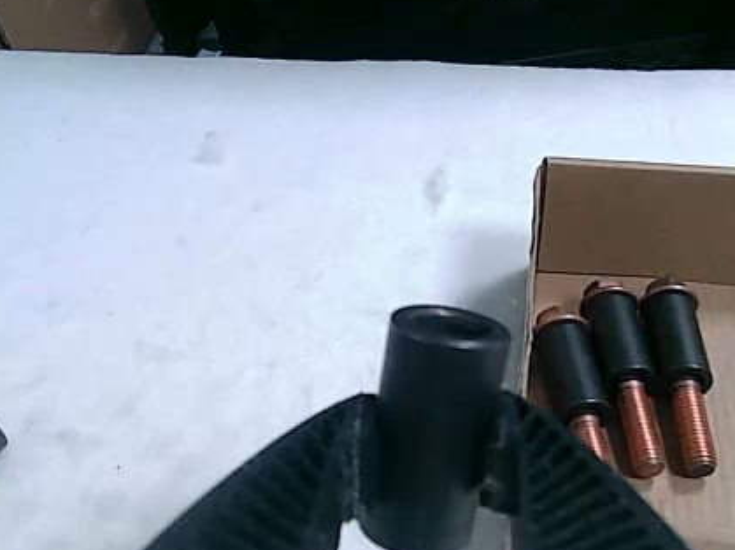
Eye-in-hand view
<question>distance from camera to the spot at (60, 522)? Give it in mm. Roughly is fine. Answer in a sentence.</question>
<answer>The spot at (60, 522) sits about 235 millimeters away.</answer>
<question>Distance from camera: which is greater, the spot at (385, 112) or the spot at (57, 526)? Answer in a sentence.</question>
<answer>The spot at (385, 112) is farther.</answer>
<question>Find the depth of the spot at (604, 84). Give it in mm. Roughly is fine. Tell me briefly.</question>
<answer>Depth: 409 millimeters.</answer>
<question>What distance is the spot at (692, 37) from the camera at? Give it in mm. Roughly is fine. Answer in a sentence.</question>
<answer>I'd say 582 millimeters.</answer>
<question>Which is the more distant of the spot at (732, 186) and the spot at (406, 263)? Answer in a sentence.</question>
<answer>That's the spot at (406, 263).</answer>
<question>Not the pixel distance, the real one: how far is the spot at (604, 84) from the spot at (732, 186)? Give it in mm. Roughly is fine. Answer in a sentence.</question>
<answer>They're about 165 millimeters apart.</answer>
